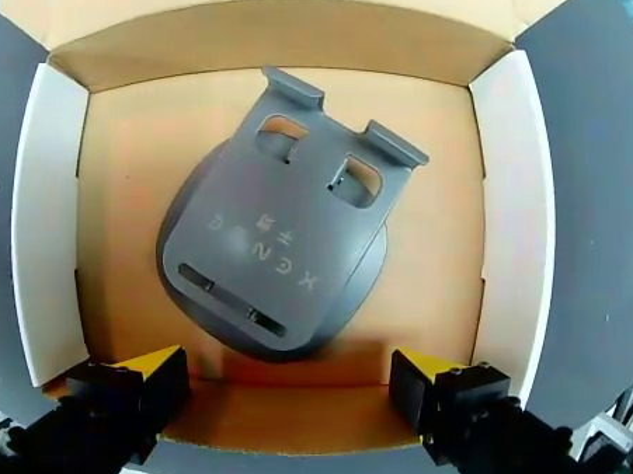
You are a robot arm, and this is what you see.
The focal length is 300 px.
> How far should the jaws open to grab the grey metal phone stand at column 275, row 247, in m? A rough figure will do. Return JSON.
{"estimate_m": 0.08}
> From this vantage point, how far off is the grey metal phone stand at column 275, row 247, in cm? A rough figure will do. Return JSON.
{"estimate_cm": 9}
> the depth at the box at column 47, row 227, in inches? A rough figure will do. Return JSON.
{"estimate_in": 4}
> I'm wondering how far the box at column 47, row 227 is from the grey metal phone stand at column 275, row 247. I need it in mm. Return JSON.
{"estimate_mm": 100}
